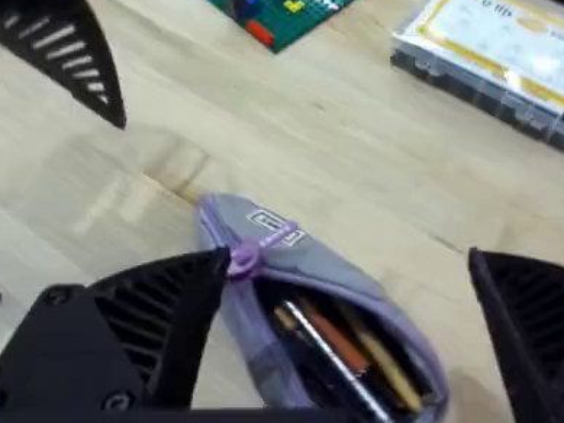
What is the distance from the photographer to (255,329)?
0.316 m

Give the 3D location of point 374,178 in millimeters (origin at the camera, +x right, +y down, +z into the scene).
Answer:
(80, -28, 452)

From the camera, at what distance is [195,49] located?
0.539 m

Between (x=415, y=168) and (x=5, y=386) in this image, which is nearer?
(x=5, y=386)

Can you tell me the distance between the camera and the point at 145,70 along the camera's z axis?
0.531 m

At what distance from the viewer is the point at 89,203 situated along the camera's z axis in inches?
18.36

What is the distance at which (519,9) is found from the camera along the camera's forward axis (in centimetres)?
48.6

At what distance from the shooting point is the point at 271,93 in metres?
0.506

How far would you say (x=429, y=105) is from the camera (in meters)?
0.486

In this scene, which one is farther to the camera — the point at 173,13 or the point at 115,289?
the point at 173,13

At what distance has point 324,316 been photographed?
363 millimetres

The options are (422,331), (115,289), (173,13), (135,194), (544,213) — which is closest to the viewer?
(115,289)

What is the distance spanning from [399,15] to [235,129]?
21.7 cm

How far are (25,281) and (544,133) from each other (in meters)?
0.446

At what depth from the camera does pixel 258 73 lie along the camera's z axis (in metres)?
0.520

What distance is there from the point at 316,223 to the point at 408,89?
0.167 metres

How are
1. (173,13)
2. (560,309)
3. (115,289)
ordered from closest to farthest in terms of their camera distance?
(560,309), (115,289), (173,13)

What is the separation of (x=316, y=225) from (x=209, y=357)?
0.431 ft

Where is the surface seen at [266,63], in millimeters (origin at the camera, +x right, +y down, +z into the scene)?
(-15, -146, 526)

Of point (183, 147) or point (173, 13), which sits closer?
point (183, 147)

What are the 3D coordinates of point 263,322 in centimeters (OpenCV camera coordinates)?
(-1.1, 6.6, 31.7)

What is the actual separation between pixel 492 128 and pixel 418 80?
0.280 feet

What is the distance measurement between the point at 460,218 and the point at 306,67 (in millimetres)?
212
